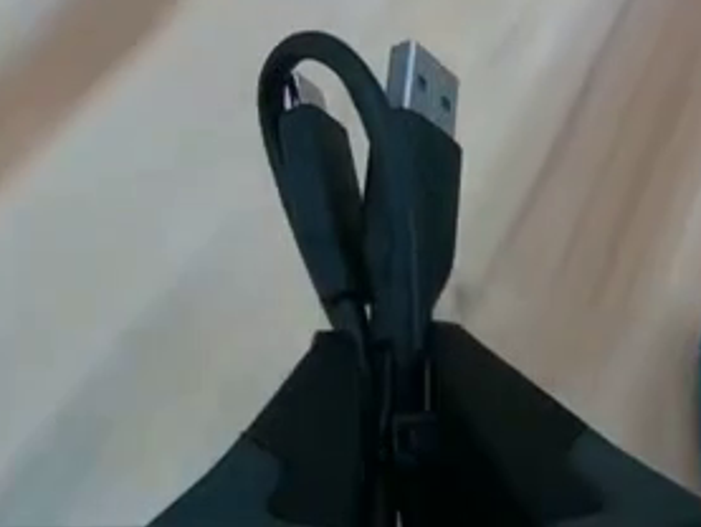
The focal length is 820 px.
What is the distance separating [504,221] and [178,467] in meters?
0.082

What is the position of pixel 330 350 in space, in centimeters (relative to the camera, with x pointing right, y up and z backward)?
(-0.3, -1.0, -9.8)

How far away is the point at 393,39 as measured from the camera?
20.0 cm

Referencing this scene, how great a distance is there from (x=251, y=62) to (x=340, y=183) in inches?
3.80

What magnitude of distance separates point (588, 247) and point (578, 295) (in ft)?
0.040

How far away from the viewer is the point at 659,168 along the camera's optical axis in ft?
0.606

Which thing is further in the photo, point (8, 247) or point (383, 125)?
point (8, 247)

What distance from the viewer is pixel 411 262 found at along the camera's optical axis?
9.8 centimetres

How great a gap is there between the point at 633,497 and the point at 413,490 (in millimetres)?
28

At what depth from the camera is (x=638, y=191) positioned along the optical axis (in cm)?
18.1

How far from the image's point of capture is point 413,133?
0.106 metres

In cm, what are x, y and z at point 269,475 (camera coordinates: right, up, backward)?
(-0.7, -1.7, -6.7)

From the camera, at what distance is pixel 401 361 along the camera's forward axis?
0.313 ft

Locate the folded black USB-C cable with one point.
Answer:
[368, 193]

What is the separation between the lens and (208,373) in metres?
0.149

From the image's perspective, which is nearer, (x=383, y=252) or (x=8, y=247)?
(x=383, y=252)

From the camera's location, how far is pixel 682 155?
0.187 m

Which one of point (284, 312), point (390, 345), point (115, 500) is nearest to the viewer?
point (390, 345)
